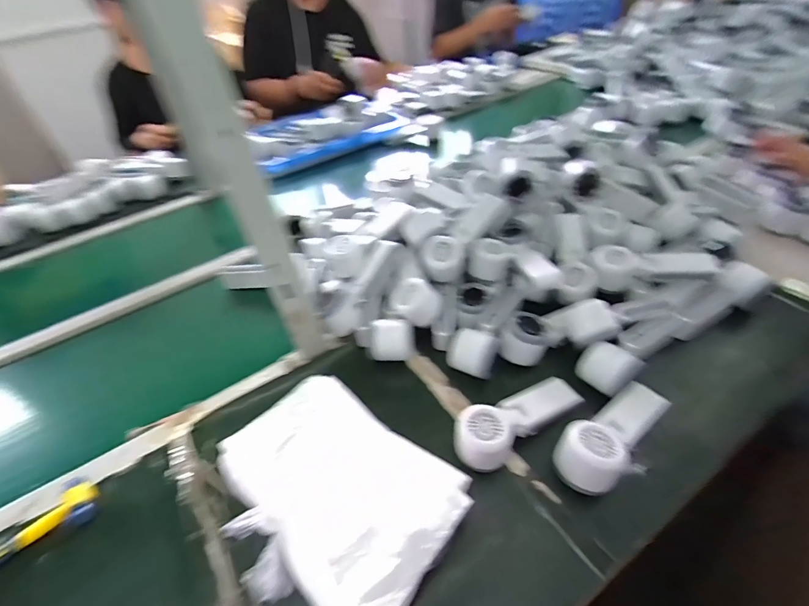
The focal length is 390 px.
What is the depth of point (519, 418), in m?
0.443
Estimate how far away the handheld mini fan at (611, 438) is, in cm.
44.5
